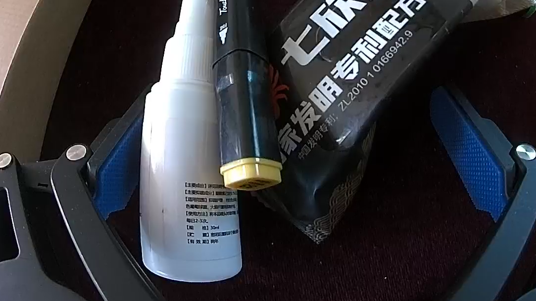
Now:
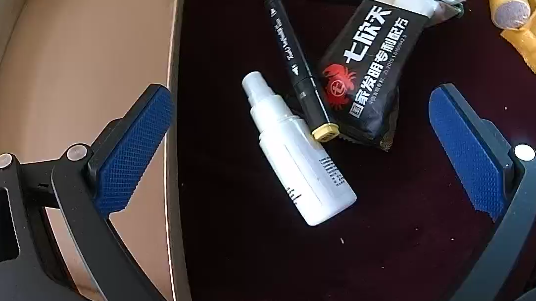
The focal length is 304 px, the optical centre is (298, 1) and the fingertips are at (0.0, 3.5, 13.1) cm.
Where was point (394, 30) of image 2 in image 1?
[390, 16]
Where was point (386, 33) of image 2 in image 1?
[373, 21]
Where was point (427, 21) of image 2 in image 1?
[467, 9]
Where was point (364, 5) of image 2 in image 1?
out of view
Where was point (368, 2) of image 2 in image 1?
out of view
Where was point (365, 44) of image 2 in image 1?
[326, 33]
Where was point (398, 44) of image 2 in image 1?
[389, 49]
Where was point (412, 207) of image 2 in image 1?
out of view
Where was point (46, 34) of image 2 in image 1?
out of view
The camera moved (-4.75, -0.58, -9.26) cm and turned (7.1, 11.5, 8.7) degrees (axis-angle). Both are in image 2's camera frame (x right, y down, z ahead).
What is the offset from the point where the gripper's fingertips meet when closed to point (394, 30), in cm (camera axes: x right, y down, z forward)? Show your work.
Same point in image 1: (390, 16)
Lens distortion: small
Corrected for the turn = (390, 16) rotated by (-7.1, -11.5, -8.7) degrees = (331, 44)
Shift in x = 331 − 394 = -63 px
Pixels from centre = 331 − 298 = 33 px
Depth = (focal length × move right − pixels from centre × move ahead) ÷ shift = (304 × (-4.75) − 33 × (-9.26)) ÷ (-63) = (-1444 − (-305.58)) ÷ (-63) = -1138.42 ÷ (-63) = 18.1 cm
Right of the camera ≈ 6.0 cm
Down from the camera ≈ 1.8 cm
From the fingertips = (right, down, depth) − fingertips = (6.0, 1.8, 18.1) − (0.0, 3.5, 13.1) = (6.0, -1.7, 5.0) cm
Between the fingers? no
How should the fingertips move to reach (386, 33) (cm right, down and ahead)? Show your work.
Same point in image 1: (373, 21)
Lens distortion: small
Corrected for the turn = (373, 21) rotated by (-7.1, -11.5, -8.7) degrees = (316, 51)
Shift in x = 316 − 386 = -70 px
Pixels from centre = 316 − 298 = 18 px
Depth = (focal length × move right − pixels from centre × move ahead) ÷ shift = (304 × (-4.75) − 18 × (-9.26)) ÷ (-70) = (-1444 − (-166.68)) ÷ (-70) = -1277.32 ÷ (-70) = 18.2 cm
Right of the camera ≈ 5.4 cm
Down from the camera ≈ 2.0 cm
From the fingertips = (right, down, depth) − fingertips = (5.4, 2.0, 18.2) − (0.0, 3.5, 13.1) = (5.4, -1.5, 5.1) cm
Between the fingers? no
